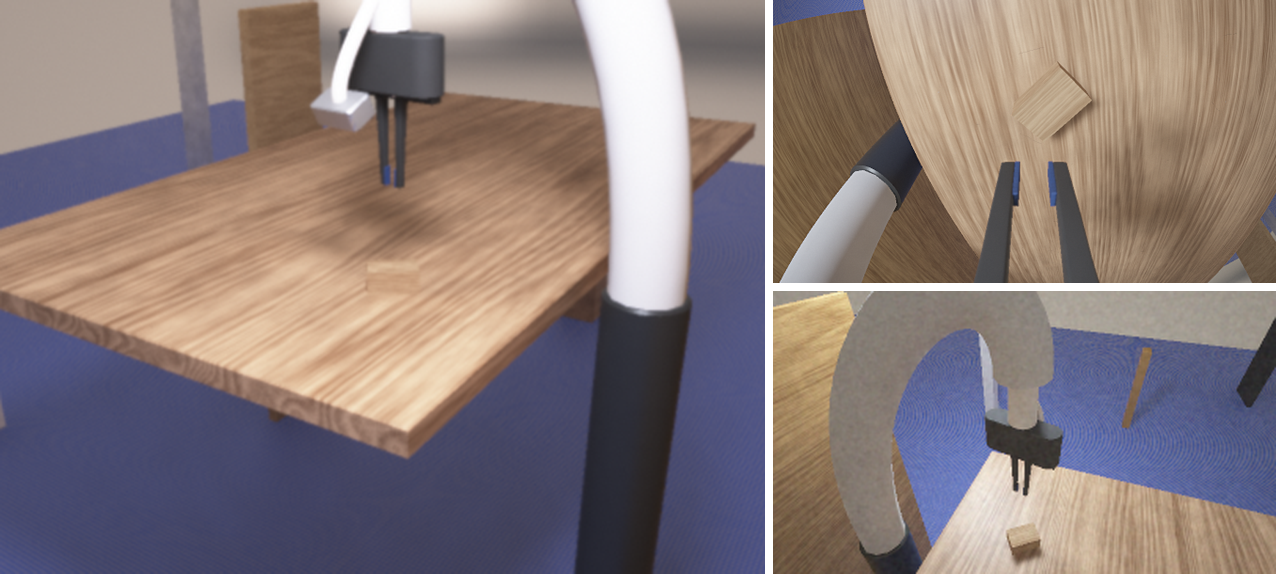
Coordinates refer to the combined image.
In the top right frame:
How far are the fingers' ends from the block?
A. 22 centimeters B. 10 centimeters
B. 10 centimeters
